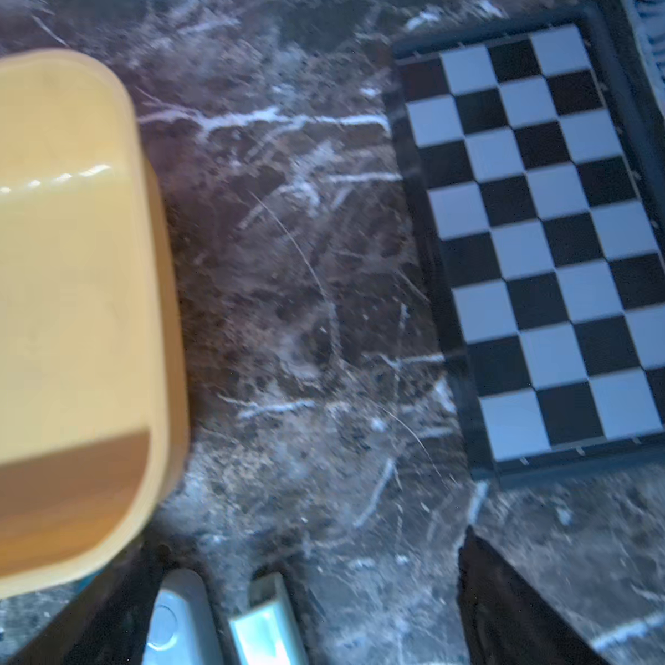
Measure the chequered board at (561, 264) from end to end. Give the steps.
Real span ≈ 22.4 cm
Opposite edges: (502, 38), (608, 442)
Span in pixels = sqrt((608 - 502)^2 + (442 - 38)^2) = 418 px
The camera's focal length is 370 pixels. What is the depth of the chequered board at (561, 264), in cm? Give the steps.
Distance = focal length * real span / span in pixels = 370 * 22.4 / 418 = 19.8 cm
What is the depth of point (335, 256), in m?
0.247
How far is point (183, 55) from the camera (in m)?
0.284
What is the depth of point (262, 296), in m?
0.245
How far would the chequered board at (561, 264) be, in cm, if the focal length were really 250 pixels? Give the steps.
Distance = focal length * real span / span in pixels = 250 * 22.4 / 418 = 13.4 cm
